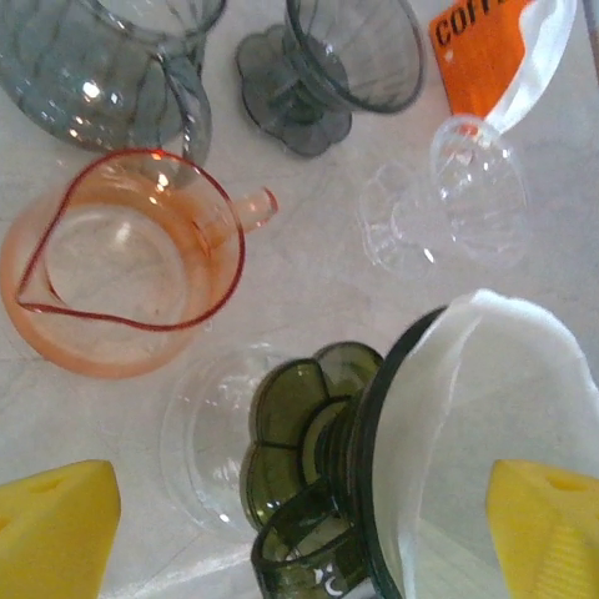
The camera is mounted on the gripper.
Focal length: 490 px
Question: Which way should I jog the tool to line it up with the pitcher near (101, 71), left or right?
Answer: Left, I think.

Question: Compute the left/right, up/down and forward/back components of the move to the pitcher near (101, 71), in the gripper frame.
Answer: You'd move 89 mm left, 69 mm up and 174 mm forward.

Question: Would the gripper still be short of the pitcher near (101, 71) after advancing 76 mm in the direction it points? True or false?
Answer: True

